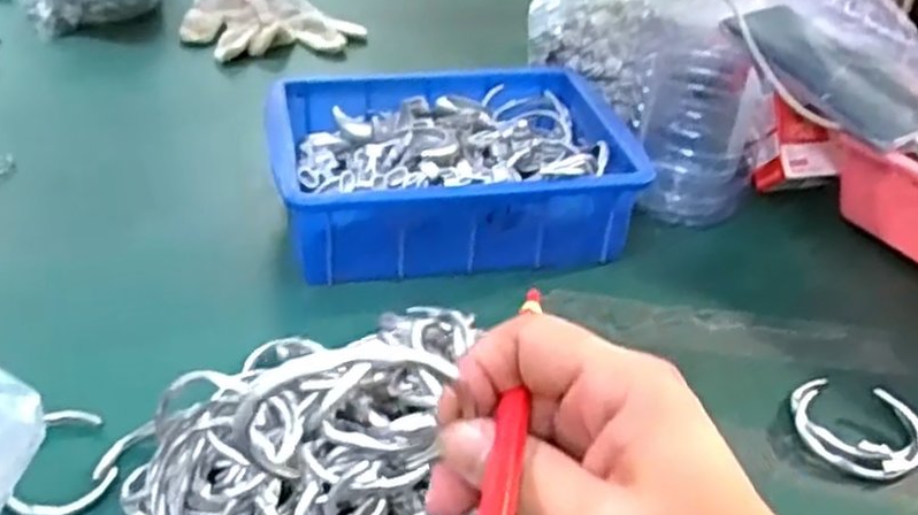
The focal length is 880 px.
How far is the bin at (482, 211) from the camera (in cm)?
63.0
